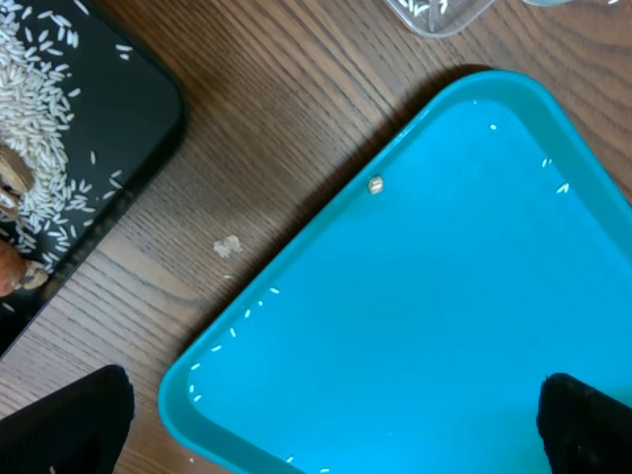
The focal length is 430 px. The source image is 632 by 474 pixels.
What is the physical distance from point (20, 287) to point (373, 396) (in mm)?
226

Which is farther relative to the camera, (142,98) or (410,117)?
(410,117)

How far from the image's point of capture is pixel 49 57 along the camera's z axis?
201mm

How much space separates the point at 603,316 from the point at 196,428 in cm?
29.6

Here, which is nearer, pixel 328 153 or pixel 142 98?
pixel 142 98

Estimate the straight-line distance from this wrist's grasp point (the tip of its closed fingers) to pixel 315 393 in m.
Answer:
0.211

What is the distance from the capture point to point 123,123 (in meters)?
0.216

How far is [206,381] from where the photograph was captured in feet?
0.913

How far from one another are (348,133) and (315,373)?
0.518 feet

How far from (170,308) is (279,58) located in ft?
0.510

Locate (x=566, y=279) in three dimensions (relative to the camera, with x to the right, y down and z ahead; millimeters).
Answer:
(172, 29, 283)

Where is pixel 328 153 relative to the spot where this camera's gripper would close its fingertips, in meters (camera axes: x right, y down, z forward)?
(0.003, -0.080, 0.141)

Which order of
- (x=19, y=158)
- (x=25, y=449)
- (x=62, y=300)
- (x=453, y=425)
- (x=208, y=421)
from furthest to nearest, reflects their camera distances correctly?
(x=453, y=425) > (x=208, y=421) > (x=62, y=300) > (x=19, y=158) > (x=25, y=449)

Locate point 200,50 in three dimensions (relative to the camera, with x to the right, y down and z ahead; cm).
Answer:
(-5.6, -9.1, 21.1)

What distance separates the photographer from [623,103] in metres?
0.245

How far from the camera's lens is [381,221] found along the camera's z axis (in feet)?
0.824

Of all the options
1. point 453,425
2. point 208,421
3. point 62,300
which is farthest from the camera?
point 453,425

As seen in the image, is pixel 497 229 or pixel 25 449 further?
pixel 497 229

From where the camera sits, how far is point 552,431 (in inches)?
3.45

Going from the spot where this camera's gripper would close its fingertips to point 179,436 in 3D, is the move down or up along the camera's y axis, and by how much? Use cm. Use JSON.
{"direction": "down", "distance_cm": 9.2}

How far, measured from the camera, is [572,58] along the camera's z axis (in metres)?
0.232

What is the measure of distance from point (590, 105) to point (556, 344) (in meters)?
0.168

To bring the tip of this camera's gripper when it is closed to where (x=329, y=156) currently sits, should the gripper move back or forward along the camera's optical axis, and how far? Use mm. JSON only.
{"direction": "forward", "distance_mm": 142}

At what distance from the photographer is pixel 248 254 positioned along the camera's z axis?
252mm

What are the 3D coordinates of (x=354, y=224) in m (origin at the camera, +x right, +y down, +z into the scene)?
(0.023, -0.007, 0.250)

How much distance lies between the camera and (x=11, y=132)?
8.17 inches

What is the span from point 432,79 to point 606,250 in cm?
17.1
